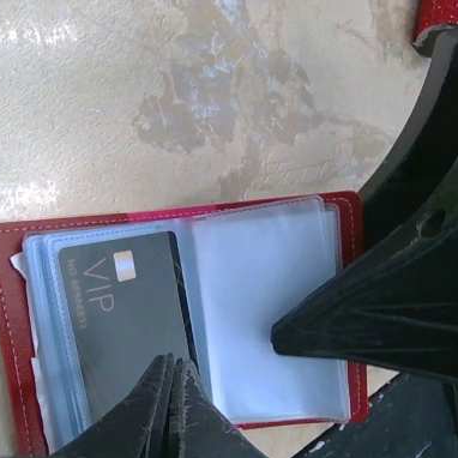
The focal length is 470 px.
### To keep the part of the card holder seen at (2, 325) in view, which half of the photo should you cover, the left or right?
Right

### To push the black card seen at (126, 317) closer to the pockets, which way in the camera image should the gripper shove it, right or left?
Right

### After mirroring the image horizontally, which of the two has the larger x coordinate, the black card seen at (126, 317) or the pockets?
The black card

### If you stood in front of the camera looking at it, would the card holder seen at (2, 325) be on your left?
No

